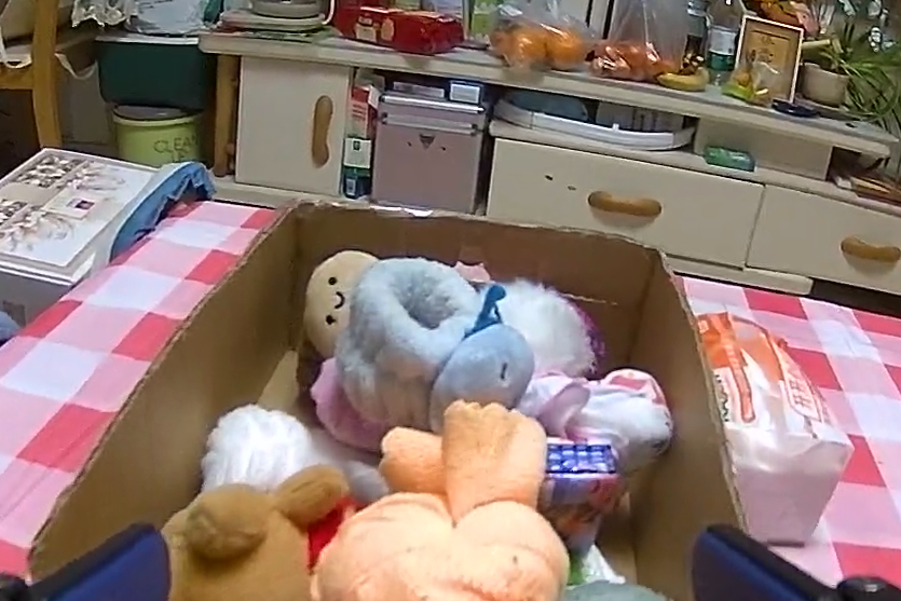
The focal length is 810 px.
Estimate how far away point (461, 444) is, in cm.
25.0
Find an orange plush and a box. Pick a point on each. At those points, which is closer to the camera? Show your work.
Orange plush: pixel (441, 583), depth ~ 20.8 cm
Box: pixel (10, 251), depth ~ 58.0 cm
Comparison: 20.8 < 58.0
Closer to the camera: orange plush
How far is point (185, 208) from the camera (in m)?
0.670
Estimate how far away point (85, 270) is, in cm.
59.1
